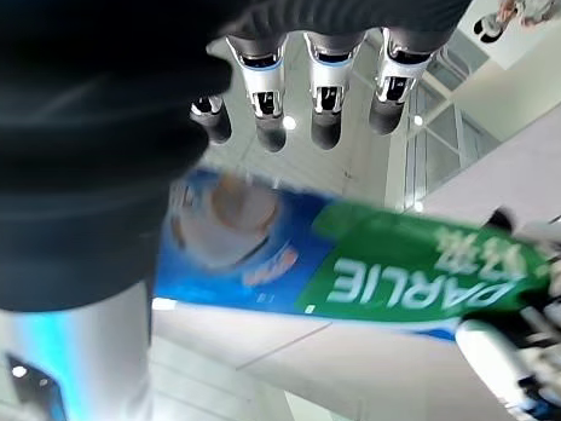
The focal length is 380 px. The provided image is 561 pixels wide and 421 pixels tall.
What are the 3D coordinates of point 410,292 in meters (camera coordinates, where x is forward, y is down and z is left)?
(0.149, 0.032, -0.052)

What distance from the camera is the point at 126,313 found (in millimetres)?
77

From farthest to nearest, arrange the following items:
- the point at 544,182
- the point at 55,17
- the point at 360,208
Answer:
the point at 544,182 > the point at 360,208 > the point at 55,17

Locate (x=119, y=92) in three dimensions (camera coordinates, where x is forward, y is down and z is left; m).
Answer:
(0.049, -0.015, 0.020)

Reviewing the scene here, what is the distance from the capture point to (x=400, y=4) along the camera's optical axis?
7.5cm

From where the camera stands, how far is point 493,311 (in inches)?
6.42

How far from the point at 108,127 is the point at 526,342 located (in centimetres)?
17.6

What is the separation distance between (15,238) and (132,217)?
18 mm

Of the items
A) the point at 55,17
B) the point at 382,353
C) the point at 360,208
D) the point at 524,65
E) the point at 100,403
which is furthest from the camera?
the point at 382,353

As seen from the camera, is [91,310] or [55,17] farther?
[91,310]

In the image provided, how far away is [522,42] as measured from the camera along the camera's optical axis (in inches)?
20.04

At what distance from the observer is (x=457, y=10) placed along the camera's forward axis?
0.084m

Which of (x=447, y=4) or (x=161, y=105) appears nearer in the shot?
(x=161, y=105)

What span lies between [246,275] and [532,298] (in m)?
0.125

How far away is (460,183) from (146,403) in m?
0.739

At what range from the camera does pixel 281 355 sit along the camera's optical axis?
118.8 cm

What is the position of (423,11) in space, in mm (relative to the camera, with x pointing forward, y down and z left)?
(76, -39, -28)

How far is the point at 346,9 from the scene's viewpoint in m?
0.081

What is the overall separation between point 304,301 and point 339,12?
3.88 inches

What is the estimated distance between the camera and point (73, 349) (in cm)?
6.6

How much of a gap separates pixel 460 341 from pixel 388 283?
0.055 m

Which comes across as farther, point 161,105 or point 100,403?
point 100,403

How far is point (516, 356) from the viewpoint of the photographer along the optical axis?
0.505ft
